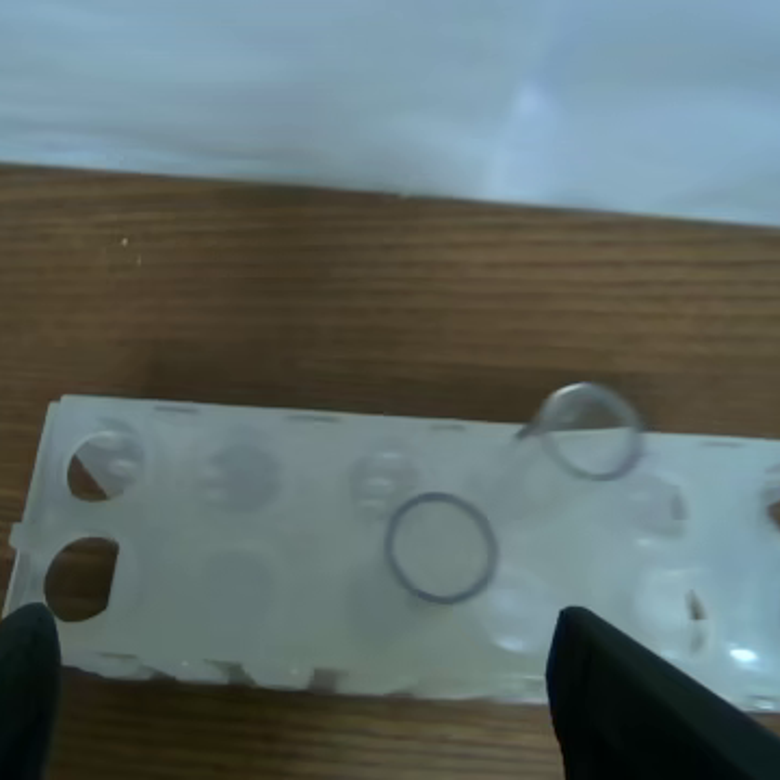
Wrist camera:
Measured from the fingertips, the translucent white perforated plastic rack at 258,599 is 5.0 centimeters away.
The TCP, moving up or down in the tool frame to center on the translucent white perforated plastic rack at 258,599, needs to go 2.8 centimeters down.
